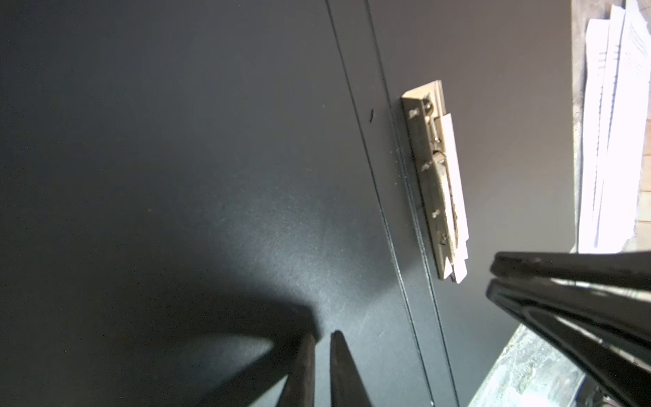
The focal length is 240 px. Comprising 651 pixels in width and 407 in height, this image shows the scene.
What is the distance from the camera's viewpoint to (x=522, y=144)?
0.588 ft

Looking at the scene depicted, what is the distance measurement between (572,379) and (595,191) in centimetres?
23.8

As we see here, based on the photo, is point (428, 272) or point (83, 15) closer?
point (83, 15)

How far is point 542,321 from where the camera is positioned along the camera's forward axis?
0.319ft

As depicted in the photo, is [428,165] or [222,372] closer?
[222,372]

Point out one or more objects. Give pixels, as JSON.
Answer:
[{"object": "files", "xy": [607, 140]}]

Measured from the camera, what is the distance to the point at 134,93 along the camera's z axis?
0.203 feet

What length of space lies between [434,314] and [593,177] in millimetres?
309

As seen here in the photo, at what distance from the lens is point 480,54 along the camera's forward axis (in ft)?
0.467

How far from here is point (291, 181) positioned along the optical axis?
86 millimetres

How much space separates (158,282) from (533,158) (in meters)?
0.254

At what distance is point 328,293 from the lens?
98 millimetres

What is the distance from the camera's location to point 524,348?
0.219 m

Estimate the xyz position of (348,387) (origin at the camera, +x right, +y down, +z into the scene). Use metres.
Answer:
(0.006, 0.048, 0.064)

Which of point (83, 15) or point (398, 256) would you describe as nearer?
point (83, 15)

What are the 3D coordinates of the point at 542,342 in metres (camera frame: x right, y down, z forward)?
(0.225, 0.135, 0.242)

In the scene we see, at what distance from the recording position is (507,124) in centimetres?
16.5

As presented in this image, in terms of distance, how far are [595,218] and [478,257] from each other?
28.2cm
